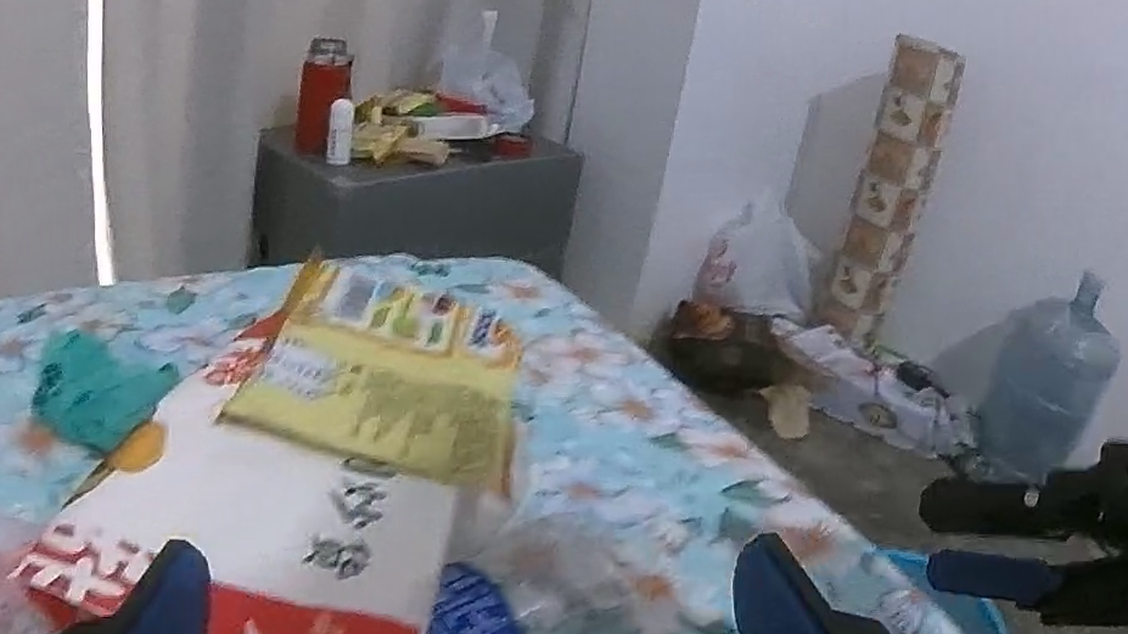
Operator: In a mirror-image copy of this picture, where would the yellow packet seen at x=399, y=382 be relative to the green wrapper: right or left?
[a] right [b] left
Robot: [b]
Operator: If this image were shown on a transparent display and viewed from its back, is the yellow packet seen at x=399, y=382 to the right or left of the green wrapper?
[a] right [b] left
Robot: [b]
